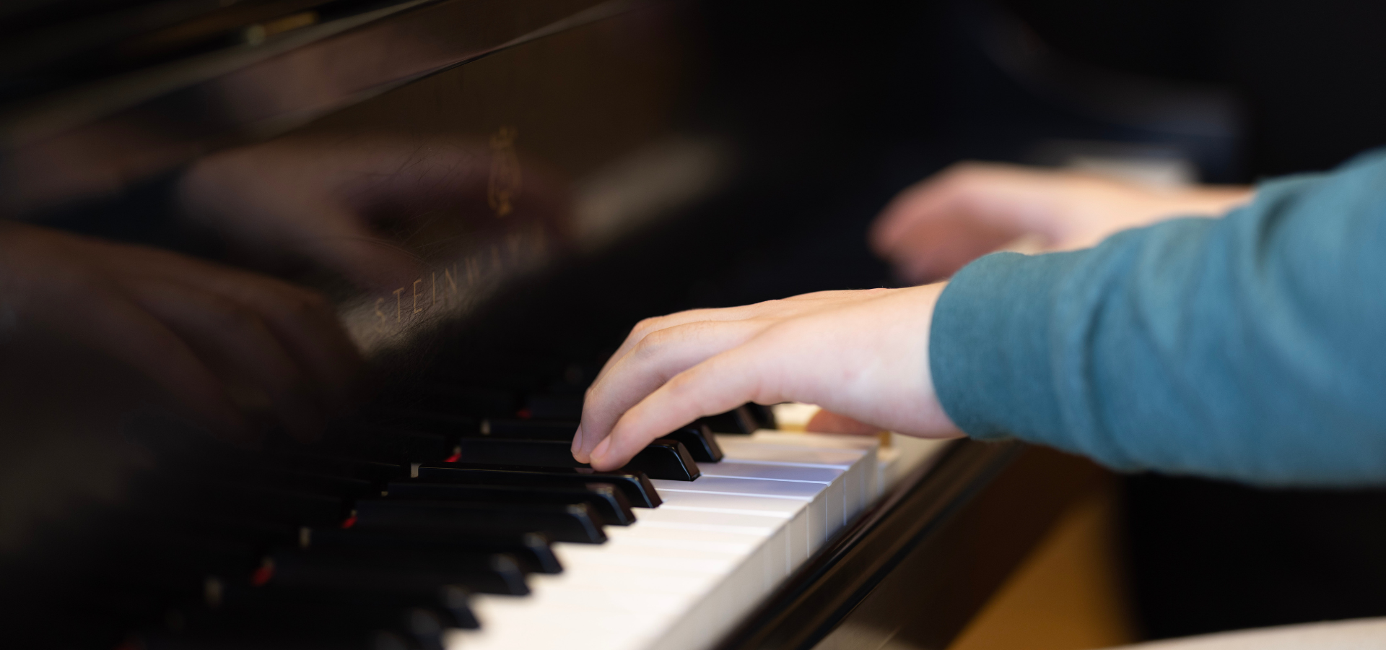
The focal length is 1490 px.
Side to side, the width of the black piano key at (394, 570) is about 1.0 centimetres.
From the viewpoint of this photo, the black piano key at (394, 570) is 39.2 centimetres away.
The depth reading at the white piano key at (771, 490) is 44.3 centimetres.
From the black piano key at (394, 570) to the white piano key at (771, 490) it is 11.5 centimetres.
